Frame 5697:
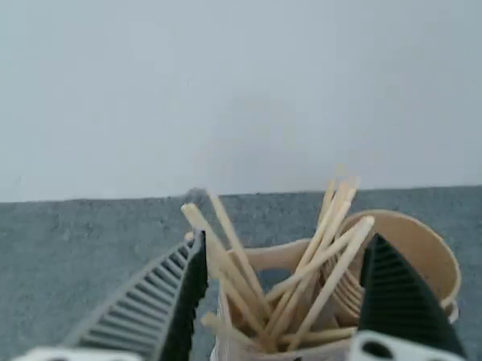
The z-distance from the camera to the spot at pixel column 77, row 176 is 46.0 cm.
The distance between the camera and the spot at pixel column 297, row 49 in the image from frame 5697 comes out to 37.1 cm.
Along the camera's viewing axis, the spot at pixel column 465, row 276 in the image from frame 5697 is 45.3 cm out.
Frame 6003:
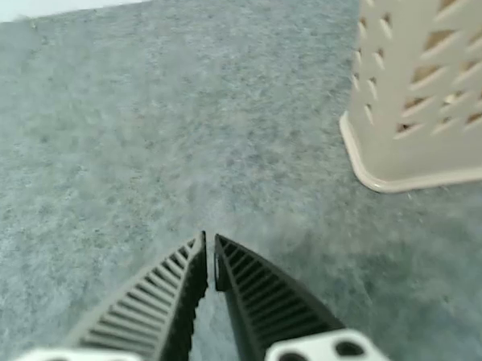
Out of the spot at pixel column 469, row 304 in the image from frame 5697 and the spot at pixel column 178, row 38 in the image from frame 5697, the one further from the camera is the spot at pixel column 469, row 304 in the image from frame 5697.
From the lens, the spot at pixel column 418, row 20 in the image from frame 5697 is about 35.7 cm away.
